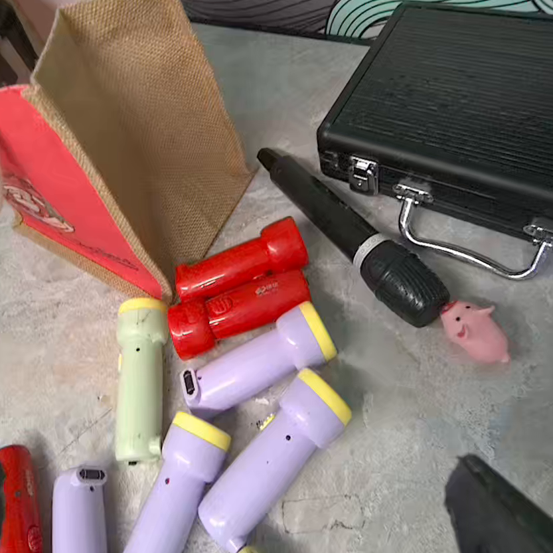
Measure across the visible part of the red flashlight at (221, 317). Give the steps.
Actual span: about 12.3 cm
Edge pixels: (171, 335), (308, 289)
Apparent span = sqrt((308 - 171)^2 + (335 - 289)^2) = 145 px
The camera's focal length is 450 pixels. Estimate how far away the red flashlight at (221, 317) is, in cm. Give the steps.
Depth = focal length * actual span / apparent span = 450 * 12.3 / 145 = 38.2 cm
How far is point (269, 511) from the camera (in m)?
0.321
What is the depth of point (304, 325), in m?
0.348
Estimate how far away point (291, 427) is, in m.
0.316
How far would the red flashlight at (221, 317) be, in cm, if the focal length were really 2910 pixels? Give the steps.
Depth = focal length * actual span / apparent span = 2910 * 12.3 / 145 = 246.8 cm
